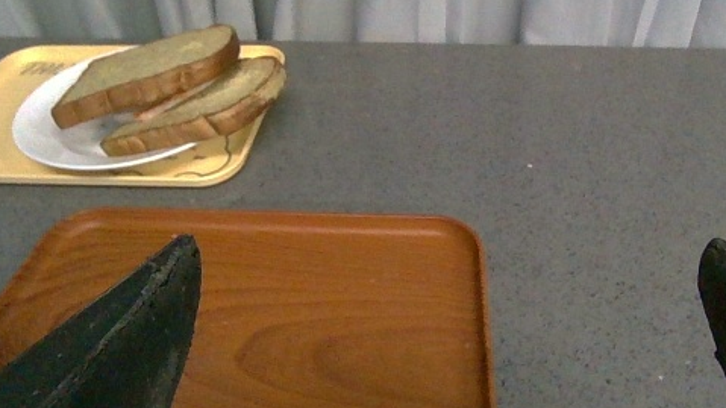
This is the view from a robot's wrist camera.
**Is the tool tip left of the brown wooden tray seen at [341, 354]?**
No

**What is the up/down distance the TCP must travel in the tool frame to align with the brown wooden tray seen at [341, 354] (centimetres)?**
22.7 centimeters down

**Estimate how much forward motion is left before the fingertips draw level with the brown wooden tray seen at [341, 354]. In centimetres, please.**
16.1 centimeters

